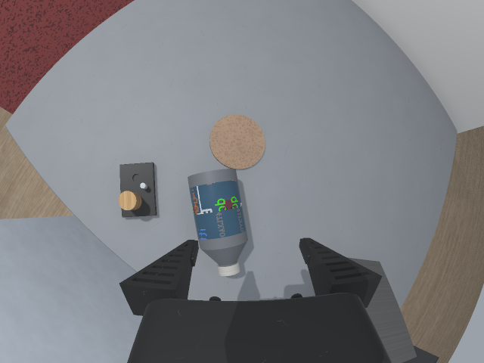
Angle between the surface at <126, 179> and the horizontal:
0 degrees
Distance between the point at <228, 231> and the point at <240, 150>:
13.5 centimeters
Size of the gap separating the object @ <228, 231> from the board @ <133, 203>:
5.2 centimeters
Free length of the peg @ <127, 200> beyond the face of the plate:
3.6 centimeters
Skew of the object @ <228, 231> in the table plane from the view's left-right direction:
80 degrees
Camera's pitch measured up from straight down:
15 degrees
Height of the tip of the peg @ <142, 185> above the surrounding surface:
1.6 centimeters
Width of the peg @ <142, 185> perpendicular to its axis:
0.8 centimeters
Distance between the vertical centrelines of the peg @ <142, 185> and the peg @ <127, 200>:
2.7 centimeters
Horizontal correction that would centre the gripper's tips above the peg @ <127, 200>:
12.1 centimeters
